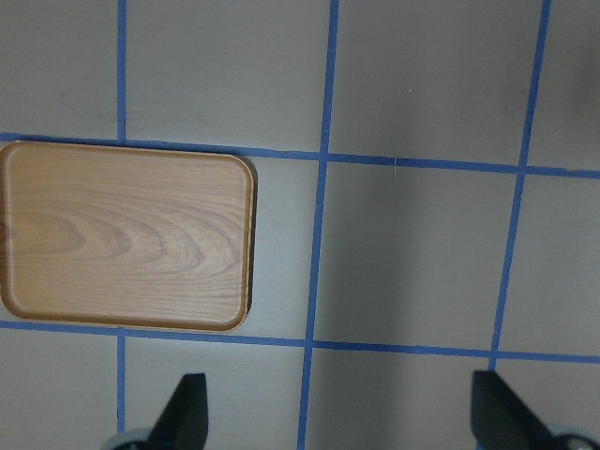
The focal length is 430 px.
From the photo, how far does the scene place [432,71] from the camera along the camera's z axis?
0.508 meters

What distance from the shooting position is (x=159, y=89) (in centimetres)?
51.0

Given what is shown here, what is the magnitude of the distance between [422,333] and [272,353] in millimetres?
195

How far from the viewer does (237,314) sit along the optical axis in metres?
0.551

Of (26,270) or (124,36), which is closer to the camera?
(124,36)

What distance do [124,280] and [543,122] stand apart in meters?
0.547

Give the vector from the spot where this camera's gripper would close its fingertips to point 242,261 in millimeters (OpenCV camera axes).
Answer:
(-89, -12, 380)

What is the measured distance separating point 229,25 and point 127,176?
8.46 inches

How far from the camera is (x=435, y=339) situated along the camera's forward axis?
0.560 meters

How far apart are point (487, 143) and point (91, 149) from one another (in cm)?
47.4

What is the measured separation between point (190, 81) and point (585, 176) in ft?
1.606

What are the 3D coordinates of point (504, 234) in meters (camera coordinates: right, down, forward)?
(0.249, 0.013, 0.539)

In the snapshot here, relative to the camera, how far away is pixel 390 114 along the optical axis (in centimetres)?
51.6

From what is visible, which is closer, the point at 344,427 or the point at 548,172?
the point at 548,172

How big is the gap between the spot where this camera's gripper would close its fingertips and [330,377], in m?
0.432

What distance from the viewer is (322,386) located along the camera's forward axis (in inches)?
22.43

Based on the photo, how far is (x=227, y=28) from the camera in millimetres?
499

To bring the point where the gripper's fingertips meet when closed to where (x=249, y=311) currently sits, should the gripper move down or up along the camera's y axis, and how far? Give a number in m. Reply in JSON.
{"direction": "down", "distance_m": 0.053}

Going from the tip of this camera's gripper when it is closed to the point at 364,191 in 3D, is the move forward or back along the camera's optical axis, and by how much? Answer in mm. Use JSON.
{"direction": "forward", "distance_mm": 369}

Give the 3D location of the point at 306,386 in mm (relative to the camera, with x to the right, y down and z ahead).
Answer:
(2, 214, 570)

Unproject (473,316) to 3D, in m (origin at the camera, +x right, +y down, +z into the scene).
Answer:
(0.217, 0.118, 0.556)

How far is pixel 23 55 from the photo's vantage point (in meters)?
0.502

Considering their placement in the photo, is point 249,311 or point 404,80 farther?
point 249,311

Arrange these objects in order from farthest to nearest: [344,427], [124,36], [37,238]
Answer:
[344,427]
[37,238]
[124,36]

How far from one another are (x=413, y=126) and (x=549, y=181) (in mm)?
182

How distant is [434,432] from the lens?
1.908 ft

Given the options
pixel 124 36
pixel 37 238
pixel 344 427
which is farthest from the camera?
pixel 344 427
